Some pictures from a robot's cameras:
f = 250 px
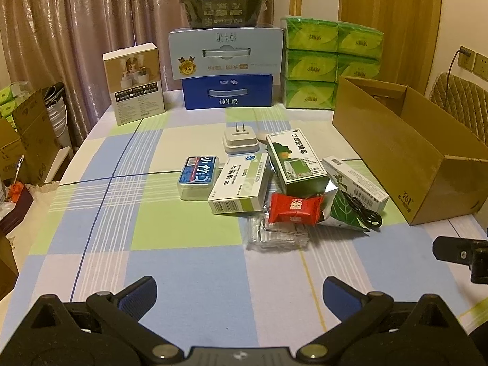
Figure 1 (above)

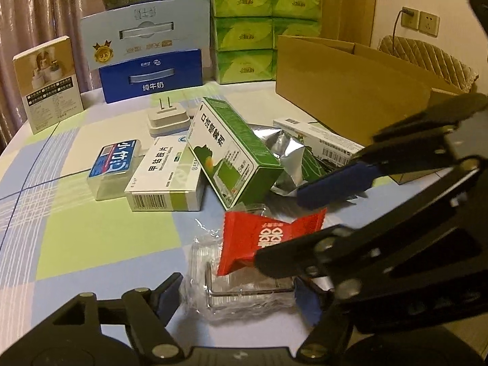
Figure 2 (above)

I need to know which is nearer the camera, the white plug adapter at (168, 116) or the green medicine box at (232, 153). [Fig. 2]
green medicine box

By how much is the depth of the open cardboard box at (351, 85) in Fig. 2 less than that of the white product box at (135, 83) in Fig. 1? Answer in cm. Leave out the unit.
22.4

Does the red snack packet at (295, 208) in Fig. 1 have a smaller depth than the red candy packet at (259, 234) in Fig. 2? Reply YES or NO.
NO

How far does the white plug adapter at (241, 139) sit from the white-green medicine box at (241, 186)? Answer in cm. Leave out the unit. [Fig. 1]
14.1

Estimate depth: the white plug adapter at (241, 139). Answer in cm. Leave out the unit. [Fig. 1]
44.6

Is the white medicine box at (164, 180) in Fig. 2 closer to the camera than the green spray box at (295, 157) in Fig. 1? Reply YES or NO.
YES

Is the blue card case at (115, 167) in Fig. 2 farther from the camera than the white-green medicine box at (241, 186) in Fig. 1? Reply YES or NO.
NO

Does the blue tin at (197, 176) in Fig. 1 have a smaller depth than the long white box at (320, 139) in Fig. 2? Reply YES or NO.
NO

